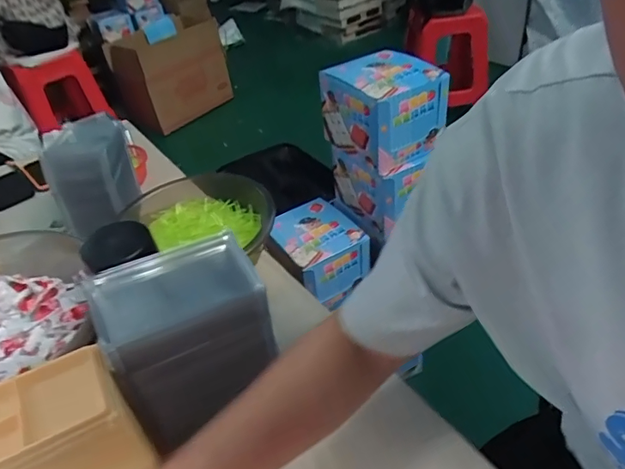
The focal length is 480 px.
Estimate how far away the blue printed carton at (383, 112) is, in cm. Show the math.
Opposite edges: (321, 110), (446, 110)
Real span ≈ 21.6 cm
Apparent span = 446 - 321 = 125 px
Distance from the camera = focal length · real span / apparent span = 480 · 21.6 / 125 = 82.9 cm
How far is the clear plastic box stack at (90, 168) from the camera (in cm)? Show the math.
Opposite edges: (69, 123), (113, 221)
Real span ≈ 15.3 cm
Apparent span = √((113 - 69)² + (221 - 123)²) = 107 px
Distance from the camera = focal length · real span / apparent span = 480 · 15.3 / 107 = 68.6 cm
